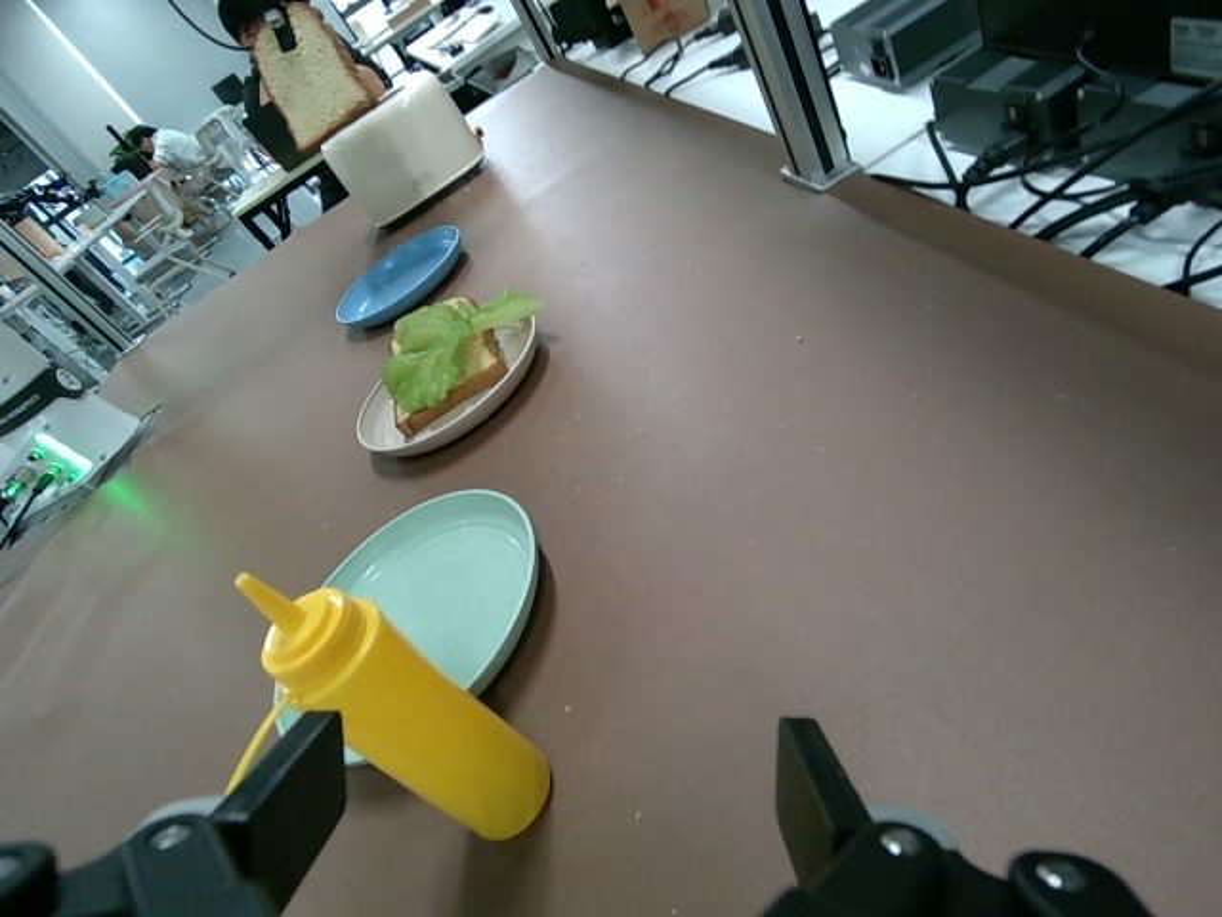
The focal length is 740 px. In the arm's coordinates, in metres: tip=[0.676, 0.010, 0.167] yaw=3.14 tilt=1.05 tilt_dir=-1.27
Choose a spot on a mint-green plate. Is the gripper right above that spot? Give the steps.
Mint-green plate: at (447, 568)
Where the gripper would land: below the image
Offset right in the image ≈ -0.198 m
Offset up in the image ≈ 0.254 m
Image right, in the arm's axes = (cos(yaw), sin(yaw)) = (cos(3.14), sin(3.14)) = (-1.000, 0.002)
Image up, in the arm's axes = (-sin(yaw), cos(yaw)) = (-0.002, -1.000)
Move = offset right · image right + offset up · image up = -0.198 · (-1.000, 0.002) + 0.254 · (-0.002, -1.000) = (0.197, -0.254) m
Goal = tip + move = (0.676, 0.010) + (0.197, -0.254) = (0.873, -0.244) m
Distance to move = √(0.197² + (-0.254)²) = 0.321 m
Lined up (within 0.02 m)? 0.321 ≥ 0.02, so no
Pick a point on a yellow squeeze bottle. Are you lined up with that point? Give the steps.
Yellow squeeze bottle: at (333, 648)
Where the gripper would land: below the image
Offset right in the image ≈ -0.115 m
Offset up in the image ≈ 0.075 m
Image right, in the arm's axes = (cos(yaw), sin(yaw)) = (cos(3.14), sin(3.14)) = (-1.000, 0.002)
Image up, in the arm's axes = (-sin(yaw), cos(yaw)) = (-0.002, -1.000)
Move = offset right · image right + offset up · image up = -0.115 · (-1.000, 0.002) + 0.075 · (-0.002, -1.000) = (0.115, -0.075) m
Goal = tip + move = (0.676, 0.010) + (0.115, -0.075) = (0.791, -0.065) m
Distance to move = √(0.115² + (-0.075)²) = 0.137 m
Lined up (within 0.02 m)? 0.137 ≥ 0.02, so no
